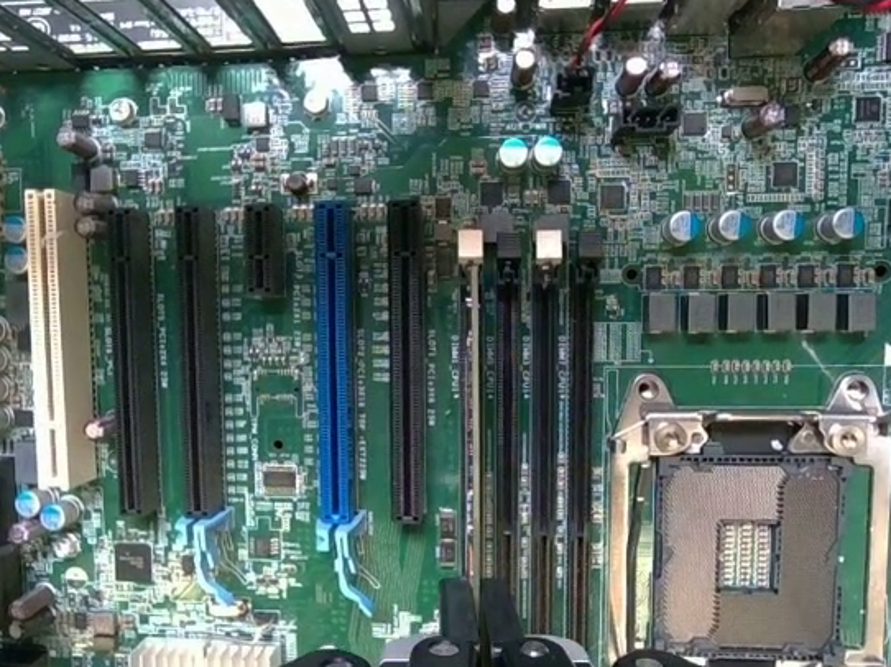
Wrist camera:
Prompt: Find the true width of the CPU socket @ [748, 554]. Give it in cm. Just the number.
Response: 5.0

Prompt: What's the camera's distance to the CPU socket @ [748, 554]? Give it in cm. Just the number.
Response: 18.2

